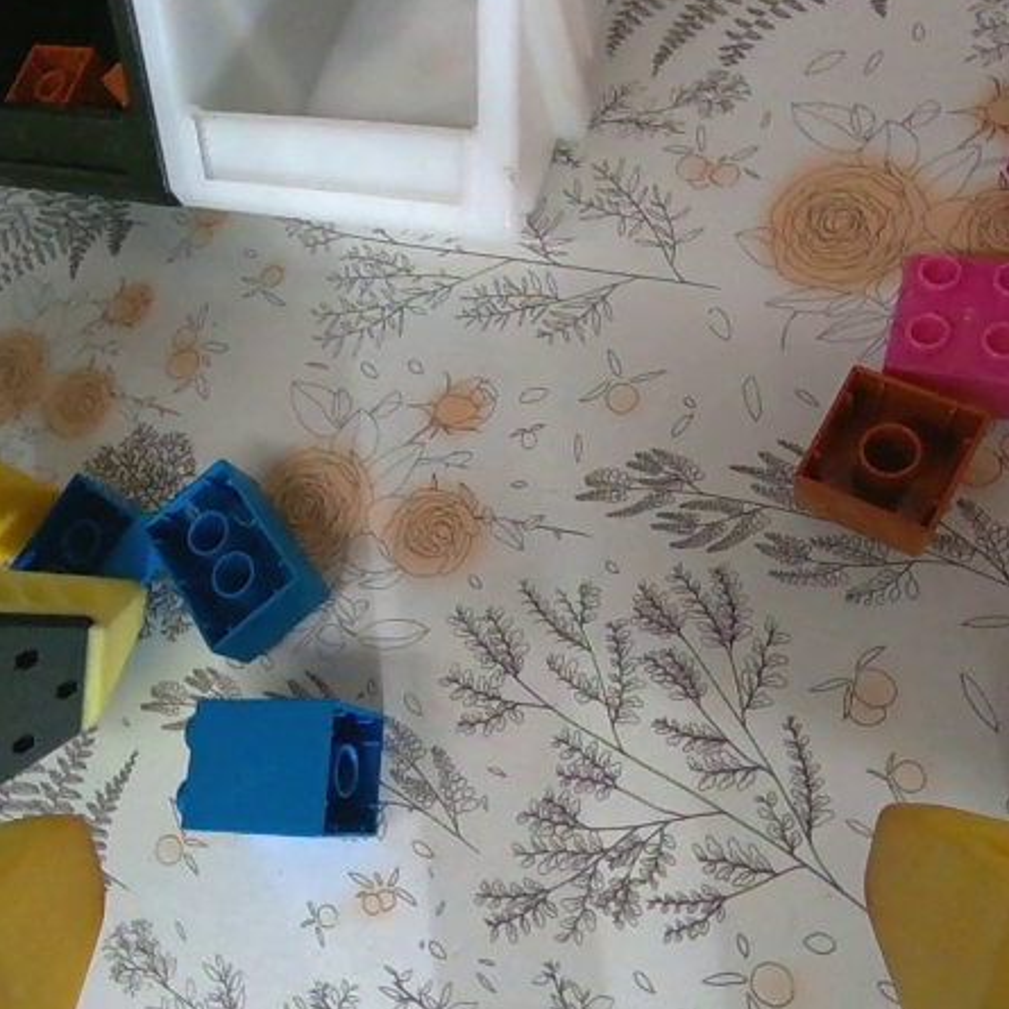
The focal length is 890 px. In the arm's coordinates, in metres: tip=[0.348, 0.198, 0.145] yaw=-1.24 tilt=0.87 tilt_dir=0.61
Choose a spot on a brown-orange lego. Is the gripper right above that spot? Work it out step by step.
Brown-orange lego: pixel (883, 468)
Spot straight below the gripper: (648, 864)
Error right in the image ≈ 0.064 m
Error up in the image ≈ 0.085 m
Image right, in the arm's axes = (cos(yaw), sin(yaw)) = (cos(-1.24), sin(-1.24)) = (0.325, -0.946)
Image up, in the arm's axes = (-sin(yaw), cos(yaw)) = (0.946, 0.325)
Move = error right · image right + error up · image up = 0.064 · (0.325, -0.946) + 0.085 · (0.946, 0.325) = (0.101, -0.033) m
Goal = tip + move = (0.348, 0.198) + (0.101, -0.033) = (0.449, 0.165) m
Length of the move = √(0.101² + (-0.033)²) = 0.106 m
Lined up (within 0.02 m)? 0.106 ≥ 0.02, so no
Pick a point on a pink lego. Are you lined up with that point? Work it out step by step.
Pink lego: pixel (969, 325)
Spot straight below the gripper: (648, 864)
Error right in the image ≈ 0.088 m
Error up in the image ≈ 0.115 m
Image right, in the arm's axes = (cos(yaw), sin(yaw)) = (cos(-1.24), sin(-1.24)) = (0.325, -0.946)
Image up, in the arm's axes = (-sin(yaw), cos(yaw)) = (0.946, 0.325)
Move = error right · image right + error up · image up = 0.088 · (0.325, -0.946) + 0.115 · (0.946, 0.325) = (0.137, -0.046) m
Goal = tip + move = (0.348, 0.198) + (0.137, -0.046) = (0.485, 0.152) m
Length of the move = √(0.137² + (-0.046)²) = 0.145 m
Lined up (within 0.02 m)? 0.145 ≥ 0.02, so no
